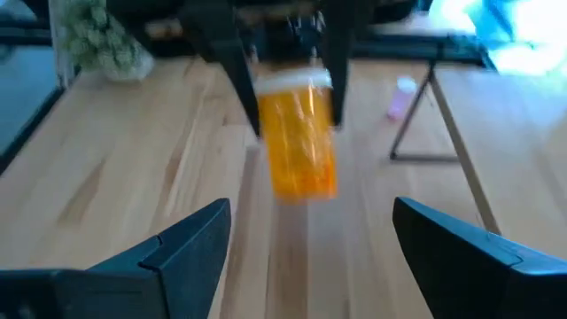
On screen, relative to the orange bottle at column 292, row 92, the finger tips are lower.
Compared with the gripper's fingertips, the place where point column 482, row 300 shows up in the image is lower.
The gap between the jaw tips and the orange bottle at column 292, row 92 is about 0.073 m.
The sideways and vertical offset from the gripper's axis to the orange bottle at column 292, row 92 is 0.009 m left and 0.035 m up.
